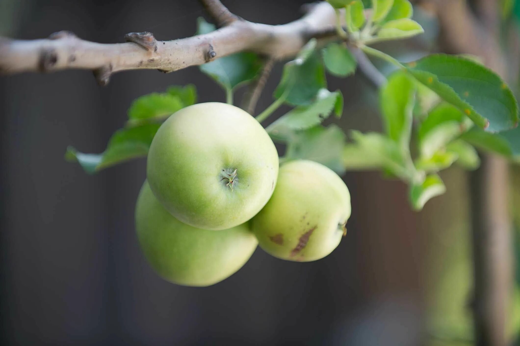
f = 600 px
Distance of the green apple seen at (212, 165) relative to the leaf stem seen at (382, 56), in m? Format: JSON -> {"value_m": 0.144}
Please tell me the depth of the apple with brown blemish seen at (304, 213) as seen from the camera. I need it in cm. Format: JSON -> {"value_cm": 31.9}
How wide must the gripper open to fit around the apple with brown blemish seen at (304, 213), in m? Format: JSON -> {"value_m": 0.054}
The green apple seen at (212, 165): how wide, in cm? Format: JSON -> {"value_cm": 6.3}
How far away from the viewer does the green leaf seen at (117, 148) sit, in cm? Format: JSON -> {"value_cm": 37.4}
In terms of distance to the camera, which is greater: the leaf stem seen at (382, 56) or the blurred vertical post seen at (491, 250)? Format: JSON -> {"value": "blurred vertical post"}
